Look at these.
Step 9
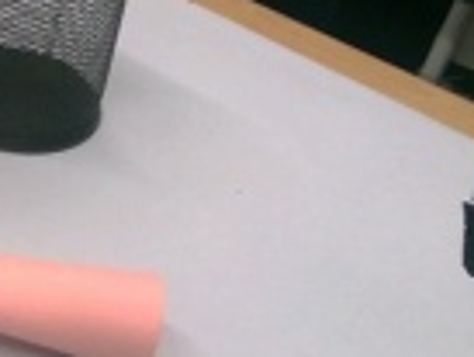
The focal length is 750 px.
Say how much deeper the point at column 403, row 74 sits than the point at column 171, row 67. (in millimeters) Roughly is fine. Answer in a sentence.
The point at column 403, row 74 sits 130 mm further back.
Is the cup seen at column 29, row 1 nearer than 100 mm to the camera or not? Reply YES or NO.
NO.
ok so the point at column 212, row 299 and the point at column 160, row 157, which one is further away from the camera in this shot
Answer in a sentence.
It's the point at column 160, row 157.
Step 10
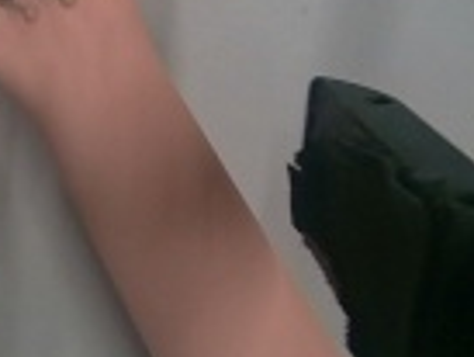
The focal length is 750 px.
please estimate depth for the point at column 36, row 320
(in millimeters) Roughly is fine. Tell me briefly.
Looks like 130 mm.
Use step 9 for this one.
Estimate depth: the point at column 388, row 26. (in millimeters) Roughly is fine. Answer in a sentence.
I'd estimate 1873 mm.
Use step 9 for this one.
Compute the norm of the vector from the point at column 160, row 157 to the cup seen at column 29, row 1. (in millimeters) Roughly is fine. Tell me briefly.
Around 98 mm, point to point.
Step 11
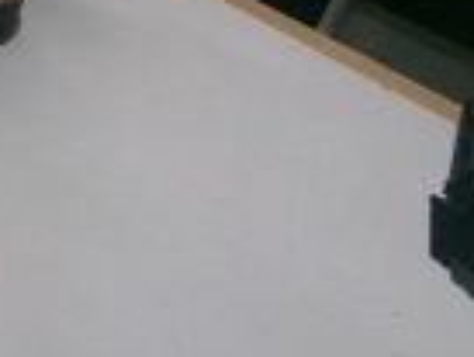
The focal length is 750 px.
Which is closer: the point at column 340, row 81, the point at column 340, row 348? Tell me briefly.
The point at column 340, row 348, I think.
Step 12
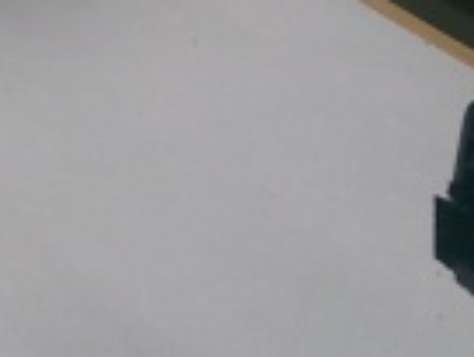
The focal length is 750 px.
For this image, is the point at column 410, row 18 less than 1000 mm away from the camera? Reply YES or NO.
YES.
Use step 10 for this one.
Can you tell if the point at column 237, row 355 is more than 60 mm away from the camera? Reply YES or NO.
YES.
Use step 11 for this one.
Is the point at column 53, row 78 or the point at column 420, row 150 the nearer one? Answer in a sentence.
The closer one is the point at column 53, row 78.
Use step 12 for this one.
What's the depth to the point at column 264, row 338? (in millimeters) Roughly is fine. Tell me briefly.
Estimated at 201 mm.
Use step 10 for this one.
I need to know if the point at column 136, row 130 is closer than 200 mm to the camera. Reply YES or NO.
YES.
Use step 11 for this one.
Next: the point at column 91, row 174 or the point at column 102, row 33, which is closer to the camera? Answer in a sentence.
The point at column 91, row 174 sits closer.
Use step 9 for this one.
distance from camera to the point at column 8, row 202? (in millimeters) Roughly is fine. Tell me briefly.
Maybe 281 mm.
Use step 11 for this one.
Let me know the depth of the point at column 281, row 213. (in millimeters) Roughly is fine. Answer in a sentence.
The depth is 293 mm.
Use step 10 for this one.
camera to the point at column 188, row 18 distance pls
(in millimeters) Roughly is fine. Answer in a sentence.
I'd say 127 mm.
